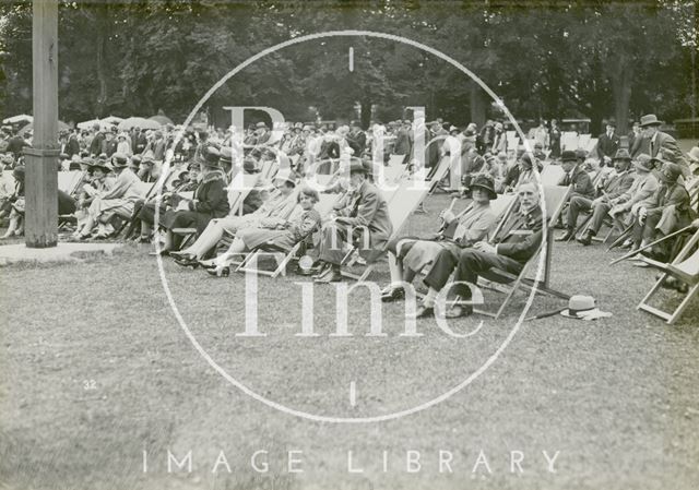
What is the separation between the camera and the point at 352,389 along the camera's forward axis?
208 inches

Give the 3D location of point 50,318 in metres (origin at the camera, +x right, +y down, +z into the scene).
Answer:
(-2.44, 0.60, 7.22)

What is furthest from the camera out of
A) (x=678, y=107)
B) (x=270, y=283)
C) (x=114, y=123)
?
(x=678, y=107)

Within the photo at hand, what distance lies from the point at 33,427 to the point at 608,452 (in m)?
2.91

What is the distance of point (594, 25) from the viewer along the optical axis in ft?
101

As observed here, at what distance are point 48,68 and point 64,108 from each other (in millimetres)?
37923

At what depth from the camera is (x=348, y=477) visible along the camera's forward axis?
3.98 metres

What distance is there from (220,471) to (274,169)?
35.2 feet

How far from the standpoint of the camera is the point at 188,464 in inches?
163

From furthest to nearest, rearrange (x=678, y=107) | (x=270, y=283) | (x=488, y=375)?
(x=678, y=107) > (x=270, y=283) > (x=488, y=375)

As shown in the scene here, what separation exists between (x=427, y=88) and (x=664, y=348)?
1213 inches

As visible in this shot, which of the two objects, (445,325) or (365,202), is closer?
(445,325)

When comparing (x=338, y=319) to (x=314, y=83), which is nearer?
(x=338, y=319)

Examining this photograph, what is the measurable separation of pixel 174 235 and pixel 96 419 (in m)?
6.18

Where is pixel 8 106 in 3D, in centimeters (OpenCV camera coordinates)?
(-1672, -679, 4325)

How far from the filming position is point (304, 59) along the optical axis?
40500 millimetres

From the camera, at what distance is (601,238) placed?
12.5 metres

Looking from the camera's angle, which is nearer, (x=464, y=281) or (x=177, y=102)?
(x=464, y=281)

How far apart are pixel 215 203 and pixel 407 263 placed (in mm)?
3550

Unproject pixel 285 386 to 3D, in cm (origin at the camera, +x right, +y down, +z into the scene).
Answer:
(-38, 85, 532)

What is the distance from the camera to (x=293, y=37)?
36875mm

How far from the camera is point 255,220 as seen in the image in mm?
9859

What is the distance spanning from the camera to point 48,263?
10.0 m
